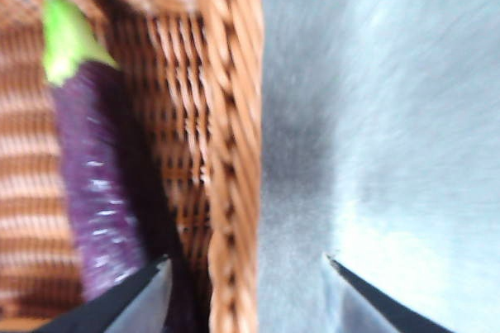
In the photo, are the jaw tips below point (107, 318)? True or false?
false
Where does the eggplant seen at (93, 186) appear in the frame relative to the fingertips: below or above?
above
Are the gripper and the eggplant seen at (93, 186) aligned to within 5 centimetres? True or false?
false
